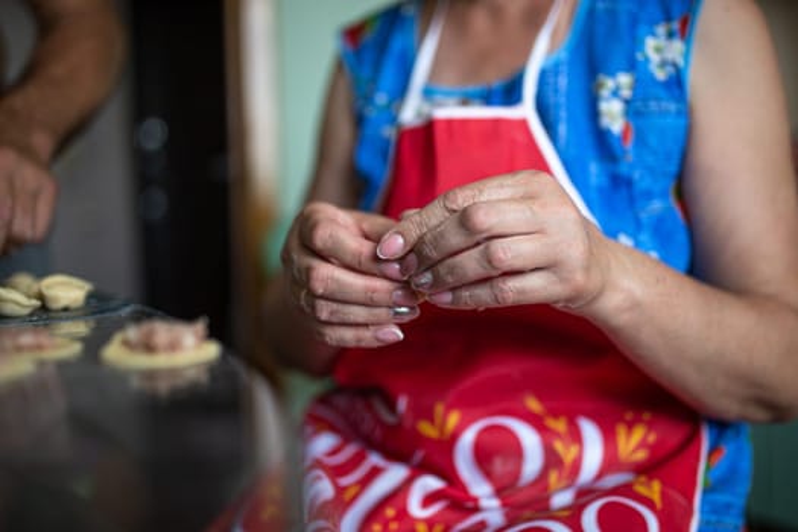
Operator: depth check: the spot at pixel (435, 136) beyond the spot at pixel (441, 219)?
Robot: Yes
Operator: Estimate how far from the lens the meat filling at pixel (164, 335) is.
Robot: Roughly 69.8 centimeters.
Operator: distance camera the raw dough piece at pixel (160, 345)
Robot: Roughly 68.4 centimeters.
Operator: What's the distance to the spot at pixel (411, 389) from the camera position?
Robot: Depth: 98.3 centimeters.
